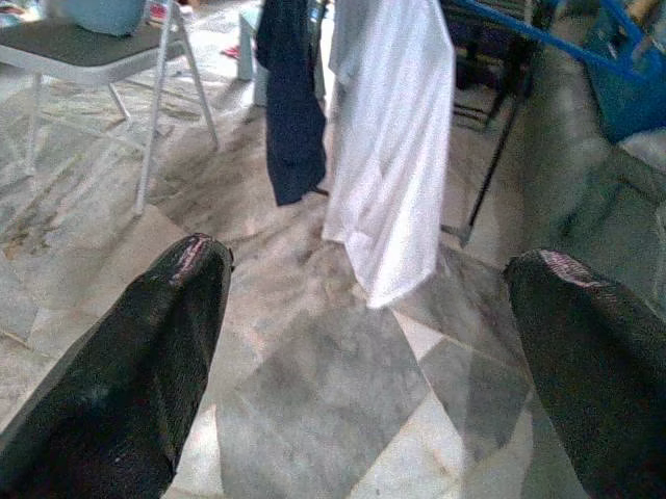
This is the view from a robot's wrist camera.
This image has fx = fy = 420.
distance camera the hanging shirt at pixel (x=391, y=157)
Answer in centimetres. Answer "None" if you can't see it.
approx. 69.3 cm
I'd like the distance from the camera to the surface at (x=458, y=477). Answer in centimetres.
approx. 78.3 cm
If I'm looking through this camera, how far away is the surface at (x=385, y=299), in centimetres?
approx. 78.9 cm
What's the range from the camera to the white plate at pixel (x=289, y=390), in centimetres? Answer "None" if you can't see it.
None
